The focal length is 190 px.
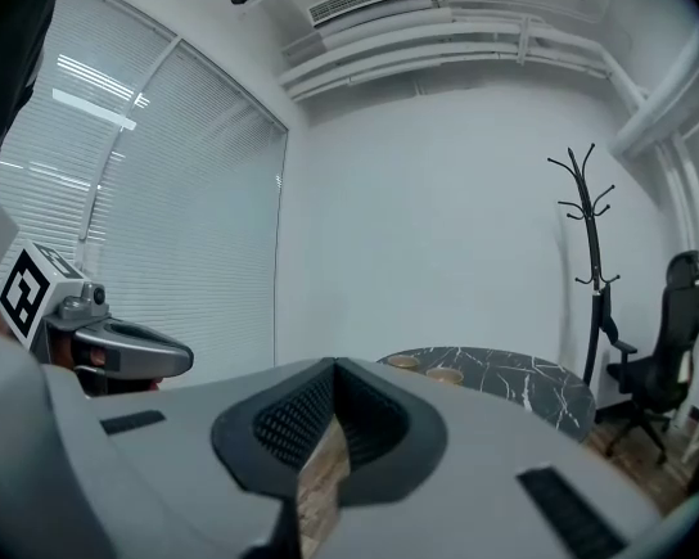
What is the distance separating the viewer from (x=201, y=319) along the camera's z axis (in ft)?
2.869

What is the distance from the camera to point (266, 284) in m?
1.272

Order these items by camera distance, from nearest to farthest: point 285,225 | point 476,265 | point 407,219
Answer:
point 476,265 → point 407,219 → point 285,225

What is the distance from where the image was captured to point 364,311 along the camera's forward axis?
137.5cm

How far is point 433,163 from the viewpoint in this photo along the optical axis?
1213 mm

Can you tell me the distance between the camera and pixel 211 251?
92.8 centimetres

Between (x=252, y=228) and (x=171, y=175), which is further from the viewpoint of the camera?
(x=252, y=228)

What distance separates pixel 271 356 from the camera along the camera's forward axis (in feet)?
4.238

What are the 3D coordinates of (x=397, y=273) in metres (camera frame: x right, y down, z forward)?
(0.329, -0.042, 1.301)

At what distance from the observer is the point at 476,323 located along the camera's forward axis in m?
1.103

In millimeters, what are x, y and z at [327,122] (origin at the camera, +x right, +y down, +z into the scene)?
(-204, -1552, 1565)

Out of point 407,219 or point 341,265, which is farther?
point 341,265

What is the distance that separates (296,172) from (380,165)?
0.734 m

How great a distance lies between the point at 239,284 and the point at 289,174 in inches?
39.51

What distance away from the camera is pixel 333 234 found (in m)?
1.484

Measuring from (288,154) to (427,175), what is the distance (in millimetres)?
1149

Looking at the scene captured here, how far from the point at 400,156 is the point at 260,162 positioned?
3.491 feet
